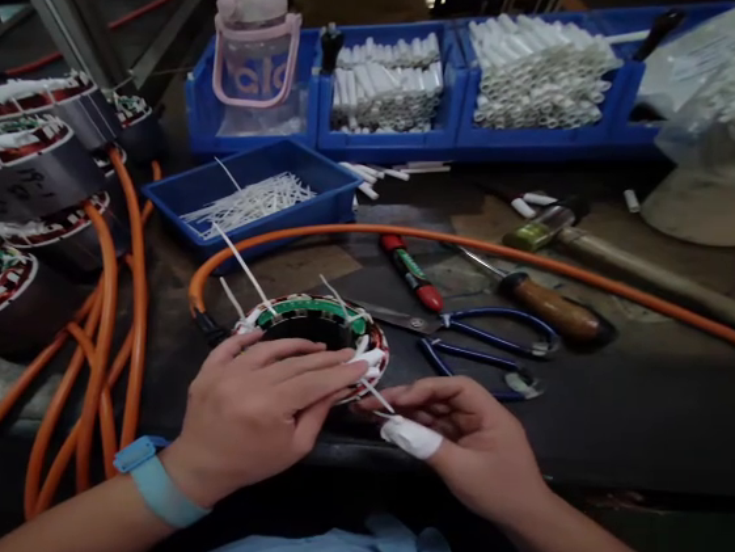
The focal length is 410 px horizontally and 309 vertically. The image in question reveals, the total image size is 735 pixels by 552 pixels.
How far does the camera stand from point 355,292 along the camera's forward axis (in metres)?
0.417

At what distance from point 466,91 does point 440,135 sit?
0.184 ft

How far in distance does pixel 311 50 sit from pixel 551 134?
0.990 ft

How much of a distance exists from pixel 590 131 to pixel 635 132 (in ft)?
0.152

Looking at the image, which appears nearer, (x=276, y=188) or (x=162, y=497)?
(x=162, y=497)

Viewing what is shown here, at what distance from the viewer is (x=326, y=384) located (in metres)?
0.225

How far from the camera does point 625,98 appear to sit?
0.537m

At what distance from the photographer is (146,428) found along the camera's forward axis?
0.931 feet

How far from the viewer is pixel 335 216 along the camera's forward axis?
0.465 m

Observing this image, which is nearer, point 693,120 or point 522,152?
point 693,120

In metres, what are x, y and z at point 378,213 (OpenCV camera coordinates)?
(0.007, -0.093, 0.517)

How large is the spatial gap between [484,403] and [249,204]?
1.256 feet

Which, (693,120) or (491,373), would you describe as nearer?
(491,373)

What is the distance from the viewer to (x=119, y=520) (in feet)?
0.554

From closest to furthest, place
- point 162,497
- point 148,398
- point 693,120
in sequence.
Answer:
point 162,497 → point 148,398 → point 693,120

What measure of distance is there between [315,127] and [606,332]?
413 millimetres

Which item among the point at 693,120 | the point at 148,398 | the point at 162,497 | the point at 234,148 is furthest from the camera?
the point at 234,148

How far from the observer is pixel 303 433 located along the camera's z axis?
0.219m

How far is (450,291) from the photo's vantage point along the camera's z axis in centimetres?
43.3

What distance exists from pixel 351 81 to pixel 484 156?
199mm

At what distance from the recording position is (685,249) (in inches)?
19.48

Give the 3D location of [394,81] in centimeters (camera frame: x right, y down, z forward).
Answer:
(2.2, -29.5, 56.2)

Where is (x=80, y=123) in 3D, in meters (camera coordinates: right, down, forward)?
(-0.288, -0.203, 0.402)
